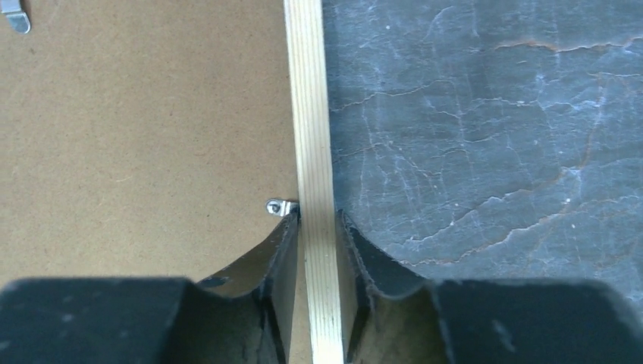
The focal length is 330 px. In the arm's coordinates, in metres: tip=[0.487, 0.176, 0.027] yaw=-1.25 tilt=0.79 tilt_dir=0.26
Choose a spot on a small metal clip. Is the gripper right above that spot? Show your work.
Small metal clip: at (17, 23)
Spot straight below the gripper: (315, 217)
Offset right in the picture ≈ -0.126 m
Offset up in the picture ≈ 0.085 m
Picture right, in the arm's axes = (cos(yaw), sin(yaw)) = (cos(-1.25), sin(-1.25)) = (0.315, -0.949)
Picture up, in the arm's axes = (-sin(yaw), cos(yaw)) = (0.949, 0.315)
Move = offset right · picture right + offset up · picture up = -0.126 · (0.315, -0.949) + 0.085 · (0.949, 0.315) = (0.041, 0.146) m
New position = tip + move = (0.487, 0.176) + (0.041, 0.146) = (0.528, 0.322) m
Length of the move = √(0.041² + 0.146²) = 0.152 m
Lined up (within 0.02 m)? 0.152 ≥ 0.02, so no
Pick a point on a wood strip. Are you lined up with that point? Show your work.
Wood strip: at (304, 22)
Spot straight below the gripper: (315, 217)
Offset right in the picture ≈ -0.005 m
Offset up in the picture ≈ 0.088 m
Picture right, in the arm's axes = (cos(yaw), sin(yaw)) = (cos(-1.25), sin(-1.25)) = (0.315, -0.949)
Picture up, in the arm's axes = (-sin(yaw), cos(yaw)) = (0.949, 0.315)
Move = offset right · picture right + offset up · picture up = -0.005 · (0.315, -0.949) + 0.088 · (0.949, 0.315) = (0.082, 0.032) m
New position = tip + move = (0.487, 0.176) + (0.082, 0.032) = (0.569, 0.208) m
Length of the move = √(0.082² + 0.032²) = 0.088 m
Lined up (within 0.02 m)? 0.088 ≥ 0.02, so no
